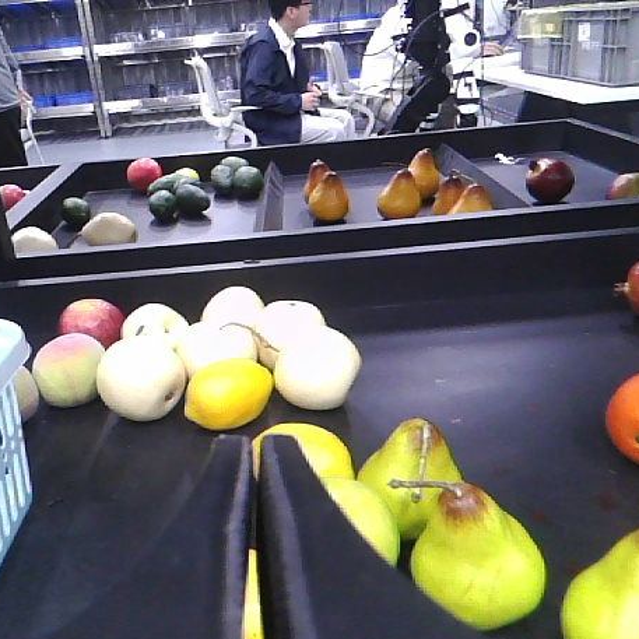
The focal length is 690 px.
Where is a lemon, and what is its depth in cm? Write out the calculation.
Location: (230, 390)
Opposite edges: (186, 394), (269, 394)
Span in pixels = 269 - 186 = 83 px
Physical span ≈ 7.8 cm
Distance = focal length * physical span / span in pixels = 690 * 7.8 / 83 = 64.8 cm
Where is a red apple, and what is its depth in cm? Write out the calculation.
Location: (143, 171)
Opposite edges: (130, 184), (154, 161)
Span in pixels = sqrt((154 - 130)^2 + (184 - 161)^2) = 33 px
Physical span ≈ 7.6 cm
Distance = focal length * physical span / span in pixels = 690 * 7.6 / 33 = 158.9 cm
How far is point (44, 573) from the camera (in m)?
0.505
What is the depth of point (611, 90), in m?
2.040
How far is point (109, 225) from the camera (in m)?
1.137
